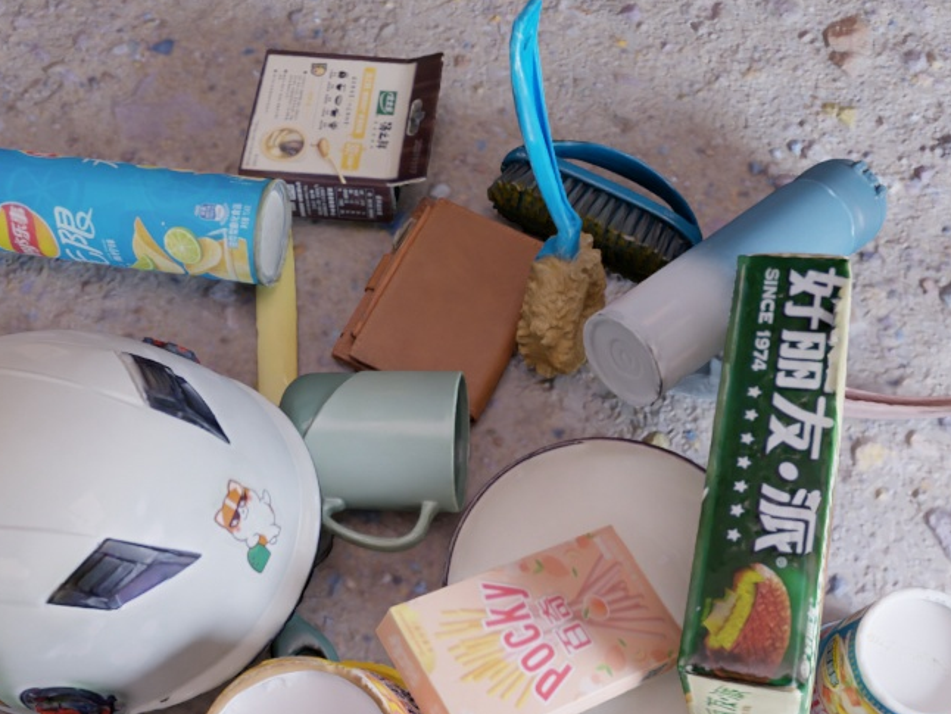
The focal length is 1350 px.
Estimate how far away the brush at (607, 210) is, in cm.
87.9
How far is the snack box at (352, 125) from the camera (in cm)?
90.8
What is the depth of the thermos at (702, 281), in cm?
83.0
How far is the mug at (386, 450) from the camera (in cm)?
80.0
